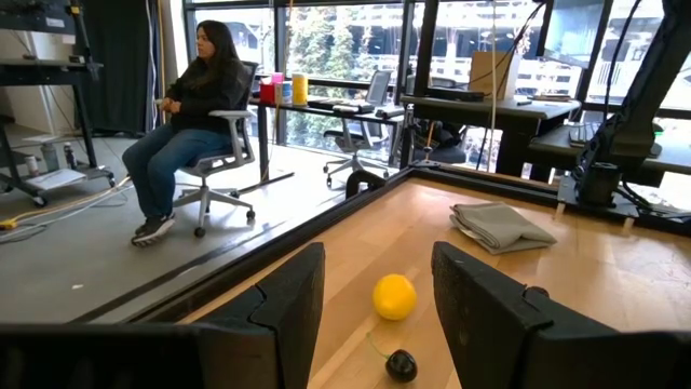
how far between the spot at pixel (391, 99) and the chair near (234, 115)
Best guess: 1.58 m.
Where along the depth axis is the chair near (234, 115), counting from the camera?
Approximately 1.92 m.
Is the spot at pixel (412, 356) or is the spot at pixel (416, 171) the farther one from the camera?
It would be the spot at pixel (416, 171).
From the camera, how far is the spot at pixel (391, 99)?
Roughly 3.07 m.
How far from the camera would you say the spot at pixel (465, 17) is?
2.85 m, roughly.
